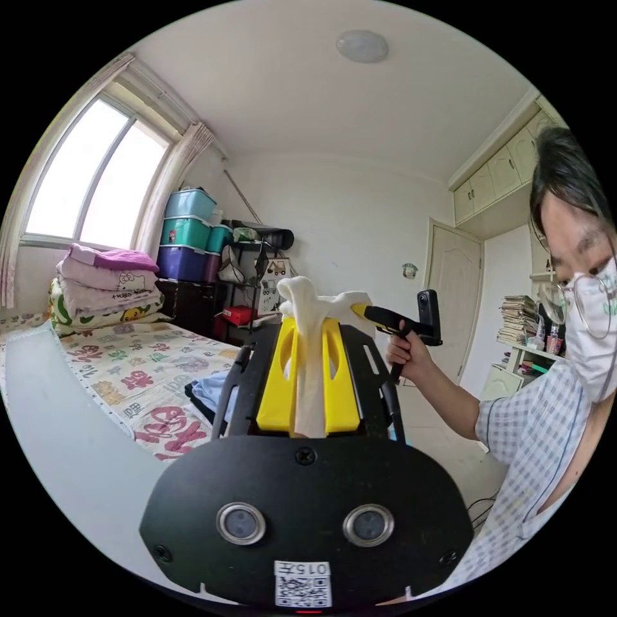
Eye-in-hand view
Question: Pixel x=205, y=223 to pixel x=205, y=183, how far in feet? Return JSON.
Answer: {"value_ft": 3.4}

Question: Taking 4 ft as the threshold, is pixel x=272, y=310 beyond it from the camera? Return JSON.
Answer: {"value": true}

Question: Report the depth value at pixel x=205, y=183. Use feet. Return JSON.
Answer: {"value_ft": 6.7}

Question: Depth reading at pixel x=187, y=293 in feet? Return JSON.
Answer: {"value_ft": 5.6}

